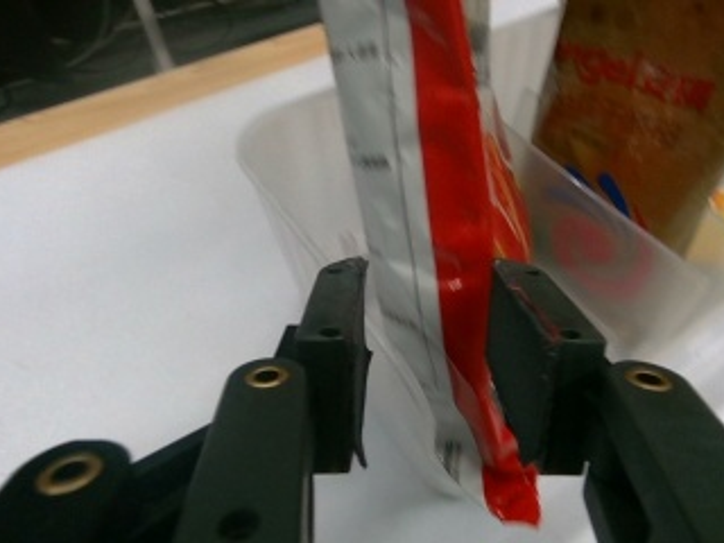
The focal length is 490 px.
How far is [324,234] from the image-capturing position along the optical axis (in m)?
0.235

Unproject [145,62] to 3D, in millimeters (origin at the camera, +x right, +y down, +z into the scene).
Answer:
(-714, -693, 1634)

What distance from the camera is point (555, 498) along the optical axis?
181mm

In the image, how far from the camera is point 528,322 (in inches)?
3.14

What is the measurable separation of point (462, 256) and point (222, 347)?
0.525 ft

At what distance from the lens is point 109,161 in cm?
30.9

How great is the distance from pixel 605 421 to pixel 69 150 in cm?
34.9

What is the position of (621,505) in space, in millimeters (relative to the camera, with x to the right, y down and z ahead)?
(35, 32, 65)

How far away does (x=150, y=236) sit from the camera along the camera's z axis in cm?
26.9

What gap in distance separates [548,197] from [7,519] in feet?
0.659

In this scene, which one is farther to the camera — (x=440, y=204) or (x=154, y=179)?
(x=154, y=179)

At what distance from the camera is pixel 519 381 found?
84 mm

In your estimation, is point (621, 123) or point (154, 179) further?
point (154, 179)

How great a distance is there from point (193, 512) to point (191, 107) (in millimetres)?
339

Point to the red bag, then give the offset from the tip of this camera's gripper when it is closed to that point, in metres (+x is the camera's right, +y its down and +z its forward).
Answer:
(444, 227), offset (0.001, -0.015, -0.019)

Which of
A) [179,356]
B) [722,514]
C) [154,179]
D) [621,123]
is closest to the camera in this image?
[722,514]

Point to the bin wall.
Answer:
[286,193]

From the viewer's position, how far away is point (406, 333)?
0.104m

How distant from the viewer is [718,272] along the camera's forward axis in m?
0.179
